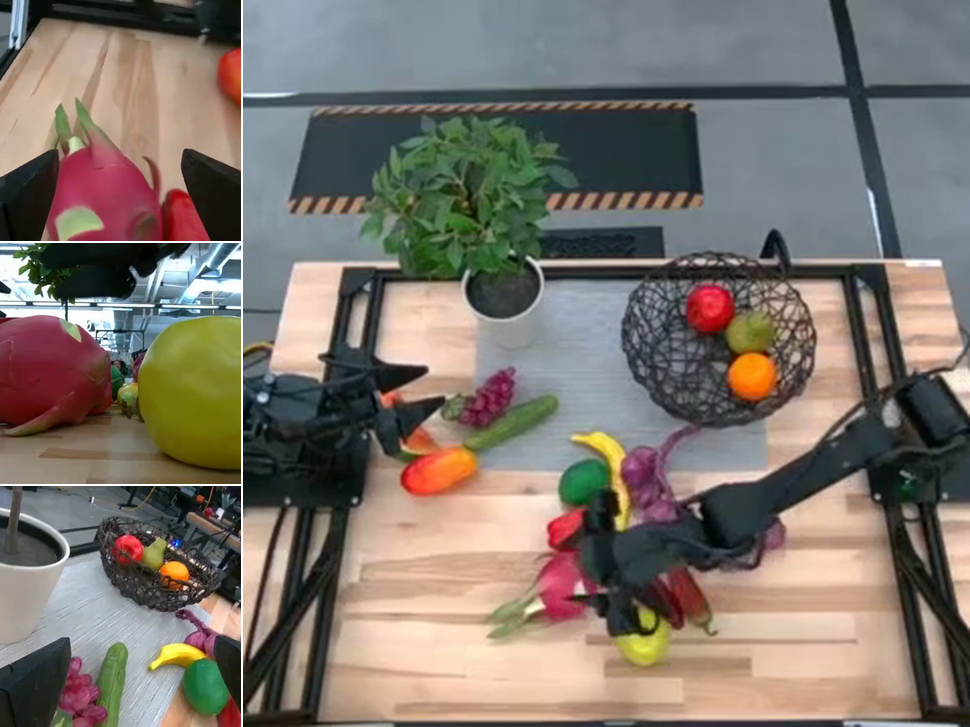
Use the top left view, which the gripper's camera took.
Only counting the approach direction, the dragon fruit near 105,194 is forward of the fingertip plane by 25 millimeters.
